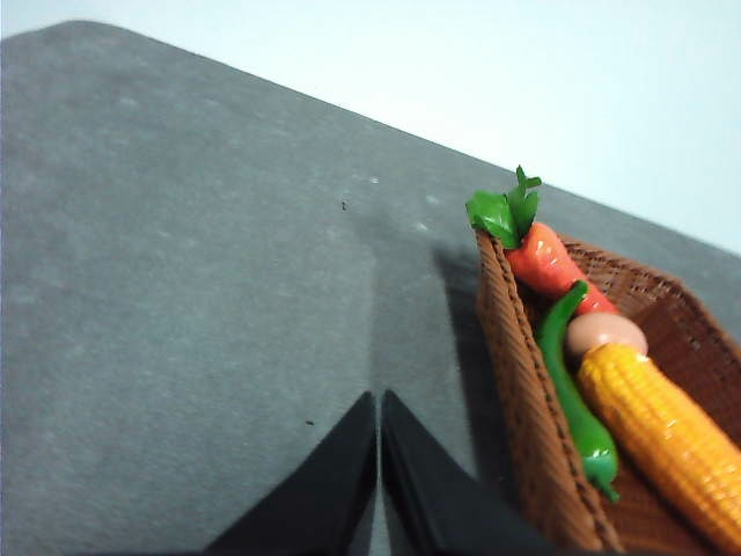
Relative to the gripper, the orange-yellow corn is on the right.
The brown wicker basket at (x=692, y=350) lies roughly 14.5 inches from the fingertips.
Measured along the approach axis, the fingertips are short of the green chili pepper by 4.5 inches.
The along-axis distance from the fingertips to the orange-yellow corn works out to 5.2 inches.
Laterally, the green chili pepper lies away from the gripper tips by 4.2 inches to the right.
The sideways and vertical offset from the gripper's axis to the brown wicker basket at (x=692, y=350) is 9.4 inches to the right and 4.8 inches down.
